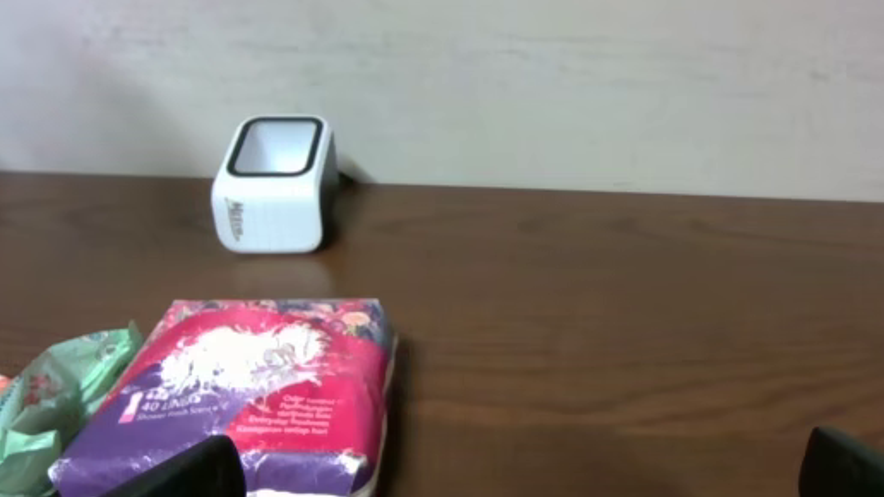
> If the teal packet at pixel (24,427) were pushed sideways toward the image's middle, would it go right or left?
Right
> If we want the teal packet at pixel (24,427) and the white barcode scanner less likely to touch, which way should the teal packet at pixel (24,427) be nudged sideways in the picture, left or right?
Left
> If a plan requires the white barcode scanner to be right of the gripper in the camera view, is that requirement met?
No
> When handing tools across in bottom-to-top image order, which of the white barcode scanner or the teal packet at pixel (24,427) passes over first?
The teal packet
> Is it correct to say that the teal packet at pixel (24,427) sits nearer to the camera than the white barcode scanner?
Yes
